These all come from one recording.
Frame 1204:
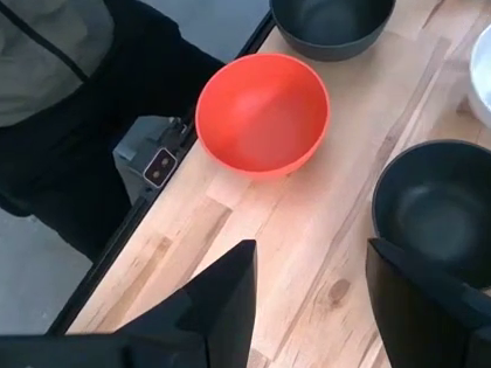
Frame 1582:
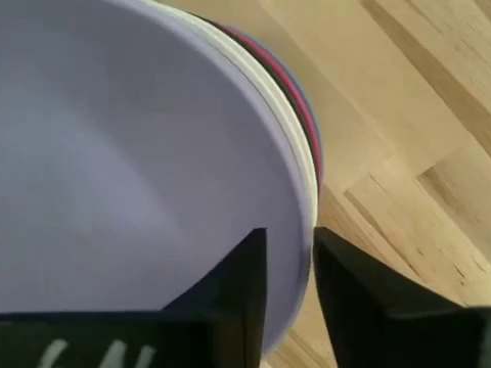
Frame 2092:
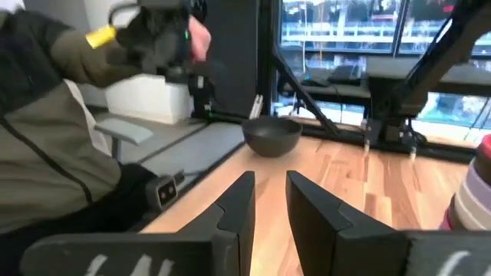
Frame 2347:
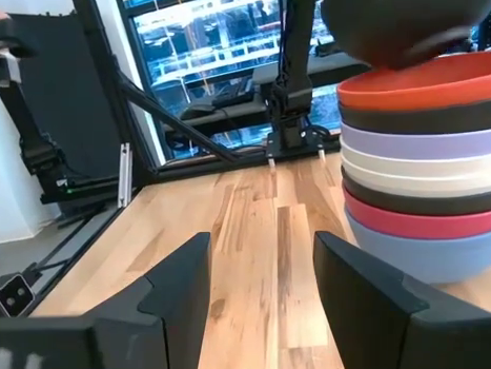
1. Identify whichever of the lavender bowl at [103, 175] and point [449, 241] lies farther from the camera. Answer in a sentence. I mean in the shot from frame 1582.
In terms of distance to the camera, between the lavender bowl at [103, 175] and point [449, 241] the larger belongs to point [449, 241].
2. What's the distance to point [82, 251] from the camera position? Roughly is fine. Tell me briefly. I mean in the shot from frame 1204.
Along the camera's viewing axis, point [82, 251] is 0.87 m out.
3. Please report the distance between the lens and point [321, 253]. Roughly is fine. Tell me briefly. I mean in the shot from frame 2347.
The camera is separated from point [321, 253] by 0.10 m.
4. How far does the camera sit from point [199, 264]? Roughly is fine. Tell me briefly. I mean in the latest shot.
The camera is separated from point [199, 264] by 0.08 m.
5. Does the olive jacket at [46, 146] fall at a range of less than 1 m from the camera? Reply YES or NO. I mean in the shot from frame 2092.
YES
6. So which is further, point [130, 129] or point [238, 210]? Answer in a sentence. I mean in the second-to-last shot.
Ranking point [130, 129] and point [238, 210] by depth, the farther comes out as point [130, 129].
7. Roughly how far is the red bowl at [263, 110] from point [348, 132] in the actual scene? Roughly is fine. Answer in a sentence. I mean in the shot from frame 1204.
In the real scene, the red bowl at [263, 110] and point [348, 132] are separated by 0.11 m, point to point.
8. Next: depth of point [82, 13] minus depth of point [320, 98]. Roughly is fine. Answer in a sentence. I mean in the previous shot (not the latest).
Compared with point [320, 98], point [82, 13] is farther from the lens by 1.80 m.
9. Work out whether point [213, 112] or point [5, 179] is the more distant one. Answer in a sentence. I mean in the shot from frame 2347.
When point [213, 112] and point [5, 179] are compared by camera distance, the farther is point [5, 179].
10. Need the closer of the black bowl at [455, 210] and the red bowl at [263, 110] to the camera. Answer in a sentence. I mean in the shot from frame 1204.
Comparing the black bowl at [455, 210] with the red bowl at [263, 110], the nearer to the camera is the black bowl.
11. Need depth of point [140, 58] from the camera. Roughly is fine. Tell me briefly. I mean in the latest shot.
Point [140, 58] sits 3.46 m from the camera.
